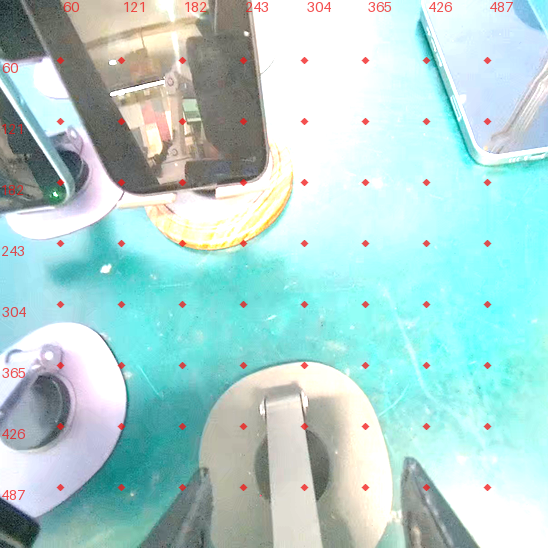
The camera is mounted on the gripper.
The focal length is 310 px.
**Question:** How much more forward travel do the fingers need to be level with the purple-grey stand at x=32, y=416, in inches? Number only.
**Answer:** 1.9

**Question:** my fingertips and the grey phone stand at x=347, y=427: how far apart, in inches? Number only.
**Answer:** 2.0

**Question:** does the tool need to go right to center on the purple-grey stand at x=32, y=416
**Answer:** nope

